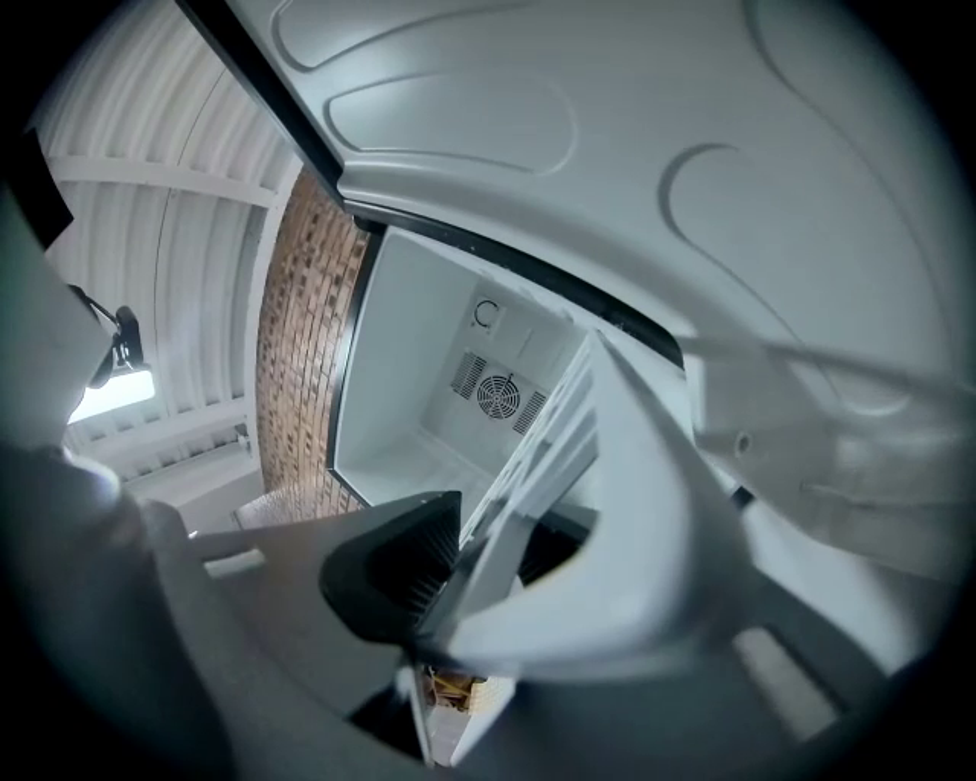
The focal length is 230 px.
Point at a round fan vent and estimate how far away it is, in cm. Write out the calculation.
Location: (496, 391)
Edge pixels: (498, 376), (498, 418)
Size in the image = 418 - 376 = 42 px
True size ≈ 8.1 cm
Distance = focal length · true size / size in the image = 230 · 8.1 / 42 = 44.4 cm
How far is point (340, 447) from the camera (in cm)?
31.3
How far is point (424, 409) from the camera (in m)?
0.487
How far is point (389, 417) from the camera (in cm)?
38.4
